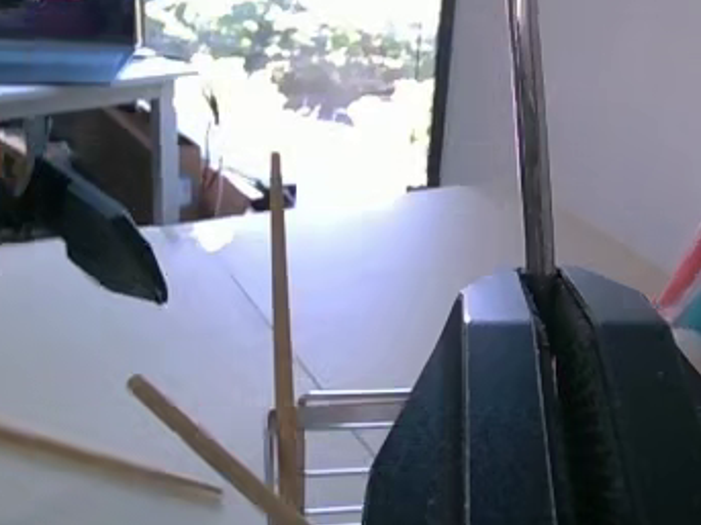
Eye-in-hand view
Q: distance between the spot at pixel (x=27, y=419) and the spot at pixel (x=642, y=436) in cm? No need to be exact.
approx. 54 centimetres
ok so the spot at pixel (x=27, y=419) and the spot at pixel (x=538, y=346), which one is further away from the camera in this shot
the spot at pixel (x=27, y=419)
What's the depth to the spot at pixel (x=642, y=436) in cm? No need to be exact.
approx. 6 centimetres
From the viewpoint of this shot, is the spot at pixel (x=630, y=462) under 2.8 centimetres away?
no
